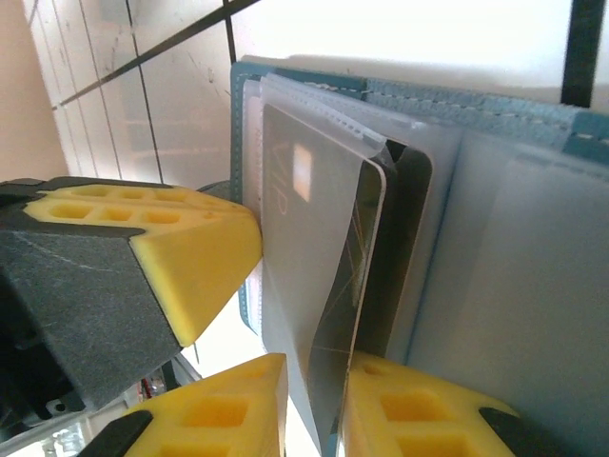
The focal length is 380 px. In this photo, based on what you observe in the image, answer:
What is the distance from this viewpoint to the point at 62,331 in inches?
3.72

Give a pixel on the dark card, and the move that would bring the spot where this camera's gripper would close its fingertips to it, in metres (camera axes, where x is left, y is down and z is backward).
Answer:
[404, 238], offset (-0.018, -0.033, 0.018)

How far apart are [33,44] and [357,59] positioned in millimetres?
624

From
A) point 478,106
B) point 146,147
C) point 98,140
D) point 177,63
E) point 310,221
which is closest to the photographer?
point 478,106

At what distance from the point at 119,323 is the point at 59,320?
0.046 feet

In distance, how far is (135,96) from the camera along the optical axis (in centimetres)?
21.3

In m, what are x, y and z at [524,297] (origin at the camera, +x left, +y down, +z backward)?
(-0.039, 0.011, -0.065)

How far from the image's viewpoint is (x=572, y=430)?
63 mm

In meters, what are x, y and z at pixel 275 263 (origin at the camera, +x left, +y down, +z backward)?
(0.009, 0.009, -0.114)

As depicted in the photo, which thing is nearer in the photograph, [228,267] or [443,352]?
[443,352]

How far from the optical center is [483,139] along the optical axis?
0.064m

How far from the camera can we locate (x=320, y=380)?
0.094 m

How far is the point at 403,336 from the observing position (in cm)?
8.6

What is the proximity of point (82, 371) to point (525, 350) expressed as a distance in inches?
4.15

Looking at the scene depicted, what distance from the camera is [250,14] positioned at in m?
0.110

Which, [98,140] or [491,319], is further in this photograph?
[98,140]

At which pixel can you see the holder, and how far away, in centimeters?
(476, 101), 6.4 centimeters

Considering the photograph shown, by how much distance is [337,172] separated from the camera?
0.074 metres

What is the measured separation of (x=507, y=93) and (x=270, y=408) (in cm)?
6.7
